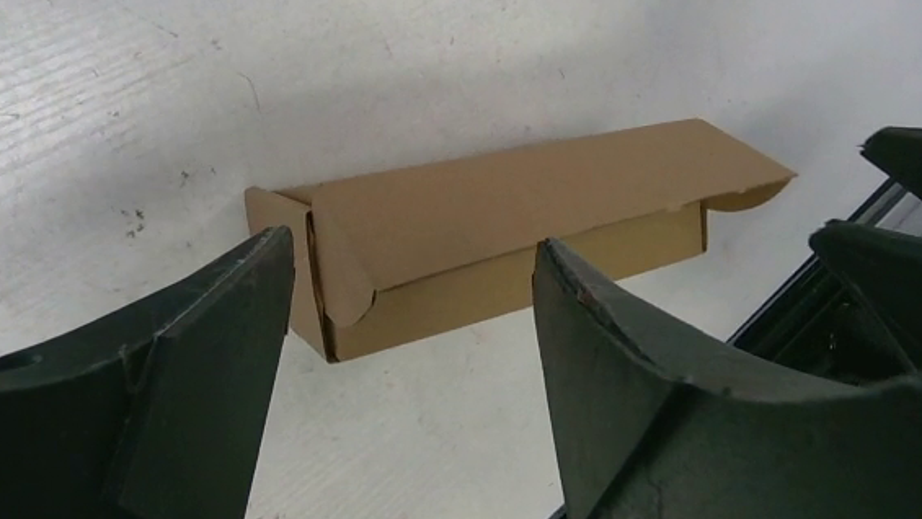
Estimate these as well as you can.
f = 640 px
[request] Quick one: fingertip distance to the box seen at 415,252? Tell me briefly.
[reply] About 49 mm from the box seen at 415,252.
